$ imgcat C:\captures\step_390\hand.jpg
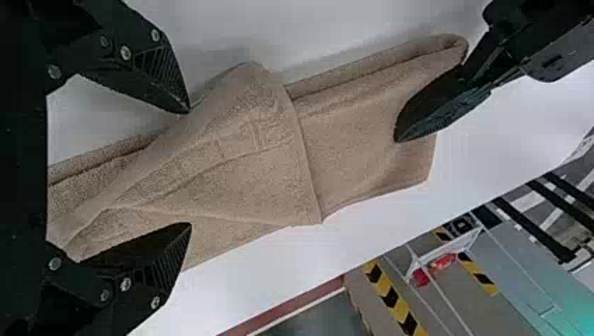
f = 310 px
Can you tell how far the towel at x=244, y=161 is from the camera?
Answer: 26.4 centimetres.
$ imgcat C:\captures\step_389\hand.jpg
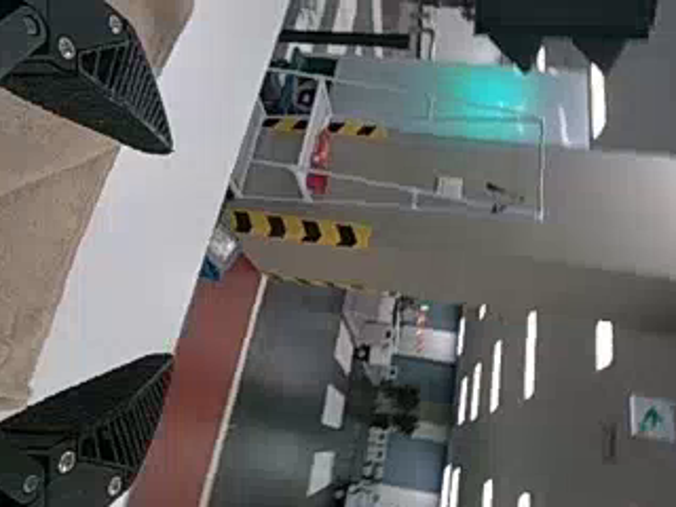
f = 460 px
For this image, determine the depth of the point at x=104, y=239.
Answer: 43.0 centimetres.
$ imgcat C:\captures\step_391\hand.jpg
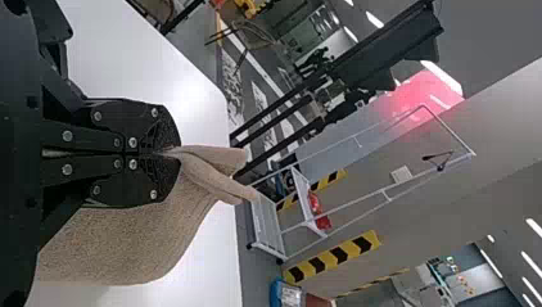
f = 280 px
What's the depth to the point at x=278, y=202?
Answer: 263.9 centimetres.
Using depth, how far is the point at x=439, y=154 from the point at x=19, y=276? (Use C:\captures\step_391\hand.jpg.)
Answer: 216.2 centimetres.
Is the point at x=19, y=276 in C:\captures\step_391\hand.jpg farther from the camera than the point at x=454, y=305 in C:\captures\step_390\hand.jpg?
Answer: No.
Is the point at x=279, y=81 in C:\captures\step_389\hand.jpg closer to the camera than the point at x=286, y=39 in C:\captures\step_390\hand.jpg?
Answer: No.
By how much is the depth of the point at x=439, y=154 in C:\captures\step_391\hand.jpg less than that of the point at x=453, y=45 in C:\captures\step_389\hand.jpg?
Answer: 608.5 centimetres.
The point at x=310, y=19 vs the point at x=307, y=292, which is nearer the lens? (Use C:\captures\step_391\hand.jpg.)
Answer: The point at x=307, y=292.
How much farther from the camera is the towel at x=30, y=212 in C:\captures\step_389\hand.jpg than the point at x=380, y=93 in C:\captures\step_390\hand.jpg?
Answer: 5.2 centimetres.
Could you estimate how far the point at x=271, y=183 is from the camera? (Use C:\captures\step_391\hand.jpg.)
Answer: 287.0 centimetres.
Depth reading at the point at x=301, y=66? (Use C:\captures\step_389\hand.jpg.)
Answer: 283.9 centimetres.
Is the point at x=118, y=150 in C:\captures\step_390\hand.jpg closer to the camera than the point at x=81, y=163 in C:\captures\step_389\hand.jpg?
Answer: Yes.
